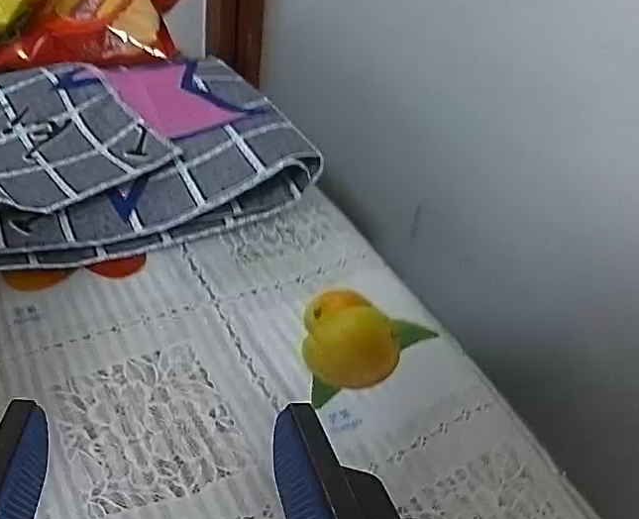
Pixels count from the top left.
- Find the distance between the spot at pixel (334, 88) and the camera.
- roughly 59.0 centimetres
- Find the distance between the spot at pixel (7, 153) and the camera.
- roughly 34.8 centimetres
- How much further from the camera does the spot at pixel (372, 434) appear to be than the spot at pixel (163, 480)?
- roughly 3.9 centimetres
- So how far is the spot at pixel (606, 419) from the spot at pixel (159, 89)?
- roughly 39.8 centimetres
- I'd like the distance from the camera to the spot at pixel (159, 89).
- roughly 41.1 centimetres
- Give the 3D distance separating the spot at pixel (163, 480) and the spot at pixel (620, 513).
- roughly 34.6 centimetres
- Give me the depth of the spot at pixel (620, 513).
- roughly 39.2 centimetres
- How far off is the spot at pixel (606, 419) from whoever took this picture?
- roughly 39.7 centimetres
